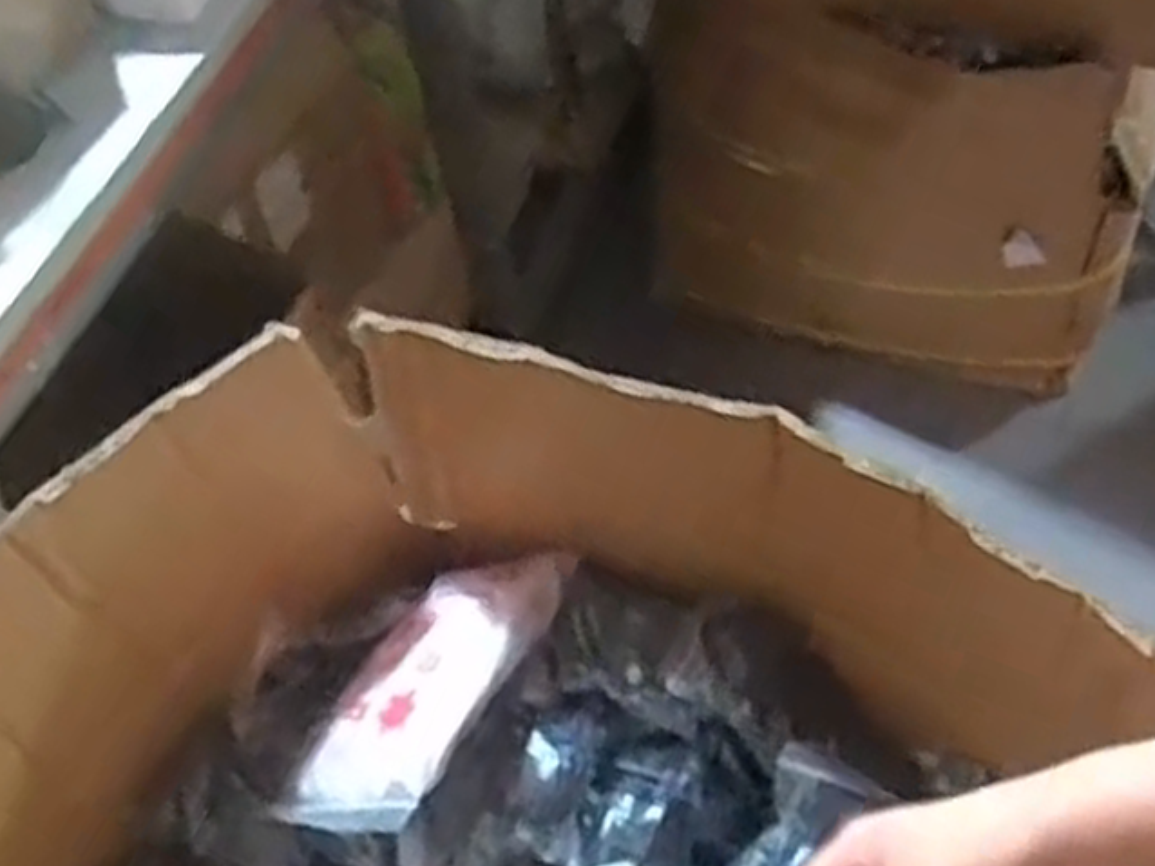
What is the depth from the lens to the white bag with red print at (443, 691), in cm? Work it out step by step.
Edges: (521, 558), (320, 830)
Real size across the view ≈ 19.5 cm
Size in the image = √((521 − 320)² + (830 − 558)²) = 338 px
Focal length ≈ 1410 px
Depth = focal length × real size ÷ size in the image = 1410 × 19.5 ÷ 338 = 81.3 cm
